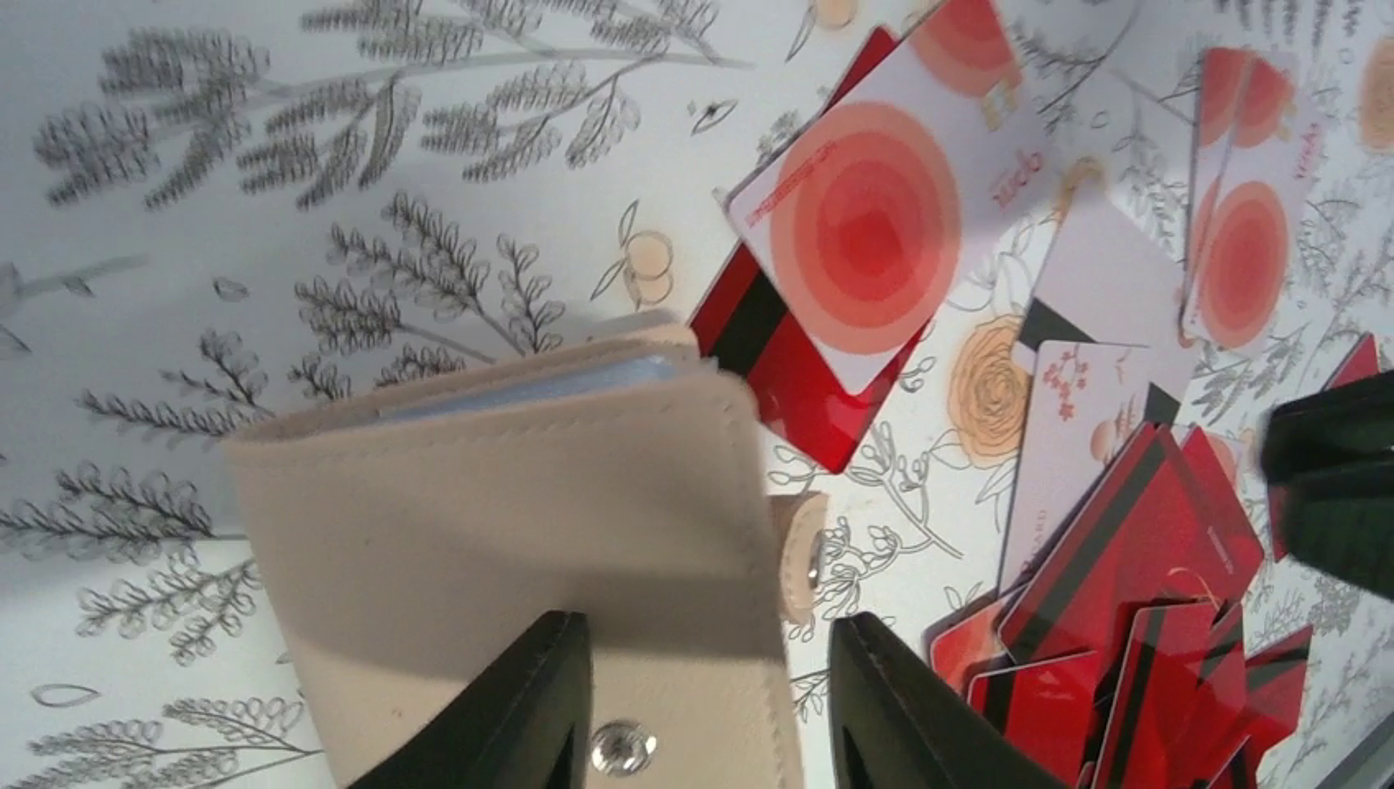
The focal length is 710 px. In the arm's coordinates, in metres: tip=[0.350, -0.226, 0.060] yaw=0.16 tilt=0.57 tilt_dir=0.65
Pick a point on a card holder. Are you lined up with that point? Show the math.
Card holder: at (477, 500)
Going straight down, the gripper lands at: (713, 649)
Gap right in the image ≈ -0.027 m
Gap up in the image ≈ 0.023 m
Image right, in the arm's axes = (cos(yaw), sin(yaw)) = (cos(0.16), sin(0.16)) = (0.987, 0.159)
Image up, in the arm's axes = (-sin(yaw), cos(yaw)) = (-0.159, 0.987)
Move = gap right × image right + gap up × image up = -0.027 × (0.987, 0.159) + 0.023 × (-0.159, 0.987) = (-0.030, 0.018) m
New position = tip + move = (0.350, -0.226) + (-0.030, 0.018) = (0.320, -0.208) m
Distance to move = √((-0.030)² + 0.018²) = 0.035 m
Lined up (within 0.02 m)? 0.035 ≥ 0.02, so no
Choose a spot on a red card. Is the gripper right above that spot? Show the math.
Red card: at (752, 336)
Going straight down, the gripper lands at: (713, 649)
Gap right in the image ≈ 0.037 m
Gap up in the image ≈ 0.037 m
Image right, in the arm's axes = (cos(yaw), sin(yaw)) = (cos(0.16), sin(0.16)) = (0.987, 0.159)
Image up, in the arm's axes = (-sin(yaw), cos(yaw)) = (-0.159, 0.987)
Move = gap right × image right + gap up × image up = 0.037 × (0.987, 0.159) + 0.037 × (-0.159, 0.987) = (0.031, 0.042) m
New position = tip + move = (0.350, -0.226) + (0.031, 0.042) = (0.381, -0.184) m
Distance to move = √(0.031² + 0.042²) = 0.052 m
Lined up (within 0.02 m)? 0.052 ≥ 0.02, so no
